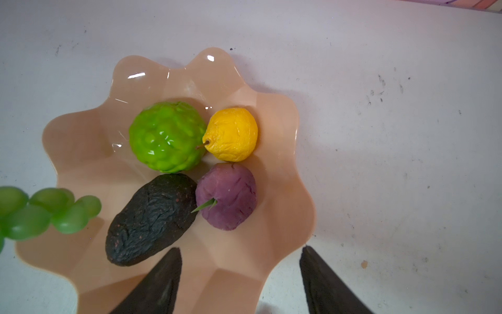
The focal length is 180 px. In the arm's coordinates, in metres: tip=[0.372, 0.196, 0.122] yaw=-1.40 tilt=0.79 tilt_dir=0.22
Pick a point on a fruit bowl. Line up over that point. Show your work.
Fruit bowl: at (230, 261)
Where the gripper would land: (244, 240)
Offset right in the image ≈ -0.013 m
Offset up in the image ≈ -0.016 m
Image right, in the arm's axes = (cos(yaw), sin(yaw)) = (cos(-1.40), sin(-1.40)) = (0.170, -0.985)
Image up, in the arm's axes = (-sin(yaw), cos(yaw)) = (0.985, 0.170)
Move = offset right × image right + offset up × image up = -0.013 × (0.170, -0.985) + (-0.016) × (0.985, 0.170) = (-0.018, 0.010) m
Goal = tip + move = (0.372, 0.196) + (-0.018, 0.010) = (0.354, 0.206) m
Distance to move = √((-0.018)² + 0.010²) = 0.021 m
Lined up to begin with (within 0.02 m)? 0.021 ≥ 0.02, so no
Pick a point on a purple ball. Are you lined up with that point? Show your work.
Purple ball: at (227, 184)
Where the gripper would land: (244, 240)
Offset right in the image ≈ -0.013 m
Offset up in the image ≈ 0.044 m
Image right, in the arm's axes = (cos(yaw), sin(yaw)) = (cos(-1.40), sin(-1.40)) = (0.170, -0.985)
Image up, in the arm's axes = (-sin(yaw), cos(yaw)) = (0.985, 0.170)
Move = offset right × image right + offset up × image up = -0.013 × (0.170, -0.985) + 0.044 × (0.985, 0.170) = (0.041, 0.020) m
Goal = tip + move = (0.372, 0.196) + (0.041, 0.020) = (0.413, 0.216) m
Distance to move = √(0.041² + 0.020²) = 0.046 m
Lined up (within 0.02 m)? 0.046 ≥ 0.02, so no
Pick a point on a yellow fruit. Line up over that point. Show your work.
Yellow fruit: at (230, 136)
Where the gripper would land: (244, 240)
Offset right in the image ≈ -0.010 m
Offset up in the image ≈ 0.083 m
Image right, in the arm's axes = (cos(yaw), sin(yaw)) = (cos(-1.40), sin(-1.40)) = (0.170, -0.985)
Image up, in the arm's axes = (-sin(yaw), cos(yaw)) = (0.985, 0.170)
Move = offset right × image right + offset up × image up = -0.010 × (0.170, -0.985) + 0.083 × (0.985, 0.170) = (0.080, 0.024) m
Goal = tip + move = (0.372, 0.196) + (0.080, 0.024) = (0.452, 0.220) m
Distance to move = √(0.080² + 0.024²) = 0.084 m
Lined up to begin with (within 0.02 m)? 0.084 ≥ 0.02, so no
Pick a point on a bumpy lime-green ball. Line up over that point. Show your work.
Bumpy lime-green ball: at (168, 128)
Where the gripper would land: (244, 240)
Offset right in the image ≈ -0.065 m
Offset up in the image ≈ 0.088 m
Image right, in the arm's axes = (cos(yaw), sin(yaw)) = (cos(-1.40), sin(-1.40)) = (0.170, -0.985)
Image up, in the arm's axes = (-sin(yaw), cos(yaw)) = (0.985, 0.170)
Move = offset right × image right + offset up × image up = -0.065 × (0.170, -0.985) + 0.088 × (0.985, 0.170) = (0.076, 0.079) m
Goal = tip + move = (0.372, 0.196) + (0.076, 0.079) = (0.448, 0.275) m
Distance to move = √(0.076² + 0.079²) = 0.110 m
Lined up to begin with (within 0.02 m)? 0.110 ≥ 0.02, so no
